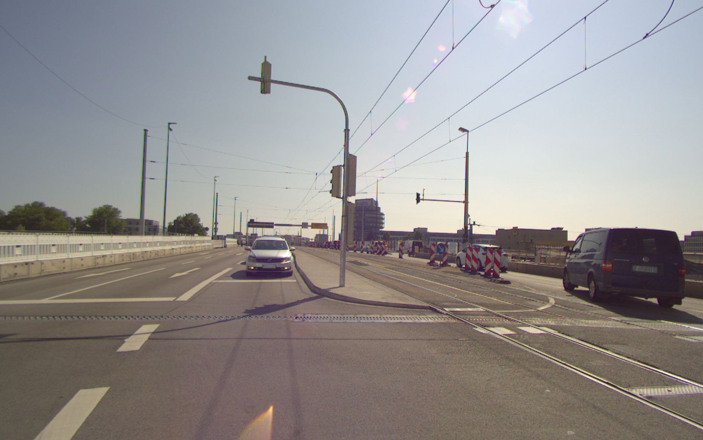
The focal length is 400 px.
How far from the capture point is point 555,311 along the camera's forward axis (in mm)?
8210

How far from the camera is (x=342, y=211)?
454 inches

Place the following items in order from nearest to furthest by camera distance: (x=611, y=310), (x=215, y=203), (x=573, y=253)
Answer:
(x=611, y=310)
(x=573, y=253)
(x=215, y=203)

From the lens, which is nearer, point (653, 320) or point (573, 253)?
point (653, 320)

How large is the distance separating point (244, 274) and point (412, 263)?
978cm

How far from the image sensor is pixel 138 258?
24099mm

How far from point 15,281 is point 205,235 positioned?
115 feet

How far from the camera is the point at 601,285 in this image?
9862mm

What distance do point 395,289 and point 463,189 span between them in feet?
96.9

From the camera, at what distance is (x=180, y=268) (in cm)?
1705

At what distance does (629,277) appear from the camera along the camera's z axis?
31.4 feet

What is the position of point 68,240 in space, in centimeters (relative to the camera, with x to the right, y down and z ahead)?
(-1207, 84, 1732)

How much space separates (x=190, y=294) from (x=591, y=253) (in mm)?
10387

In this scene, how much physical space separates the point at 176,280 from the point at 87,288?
2.55m

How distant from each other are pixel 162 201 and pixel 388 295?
36704mm

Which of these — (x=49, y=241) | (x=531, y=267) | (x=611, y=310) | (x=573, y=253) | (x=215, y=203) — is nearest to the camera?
(x=611, y=310)

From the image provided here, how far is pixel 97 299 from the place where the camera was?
29.3 ft

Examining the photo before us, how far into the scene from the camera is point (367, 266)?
17.9 metres

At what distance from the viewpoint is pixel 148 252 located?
26.6 meters

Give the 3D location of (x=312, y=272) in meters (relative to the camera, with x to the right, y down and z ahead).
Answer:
(-1.40, 1.81, 14.54)

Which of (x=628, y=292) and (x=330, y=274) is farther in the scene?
(x=330, y=274)

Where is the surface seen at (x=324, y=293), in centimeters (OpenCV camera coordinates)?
(-68, 179, 1023)
